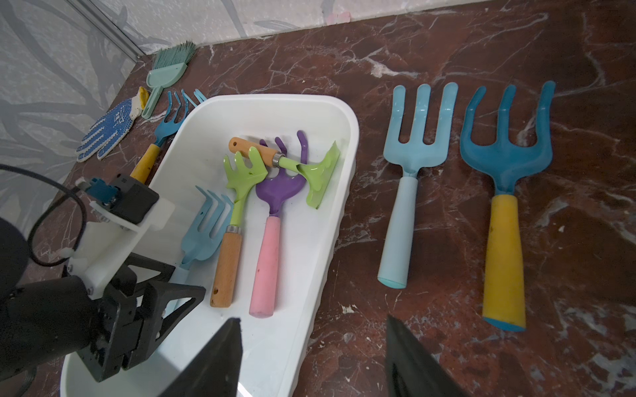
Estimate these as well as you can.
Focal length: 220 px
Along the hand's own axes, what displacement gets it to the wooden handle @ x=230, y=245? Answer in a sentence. Move the gripper 9.9 cm to the left, 7.9 cm down and 15.6 cm forward.
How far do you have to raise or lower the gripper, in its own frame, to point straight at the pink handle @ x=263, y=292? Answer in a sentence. The up/down move of the end effector in its own frame that lines it up with the pink handle @ x=263, y=292 is 9.7 cm down.
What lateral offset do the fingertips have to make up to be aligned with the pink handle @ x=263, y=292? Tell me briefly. Approximately 5.0 cm to the left.
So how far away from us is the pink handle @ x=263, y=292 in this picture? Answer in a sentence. The pink handle @ x=263, y=292 sits about 23.2 cm away.
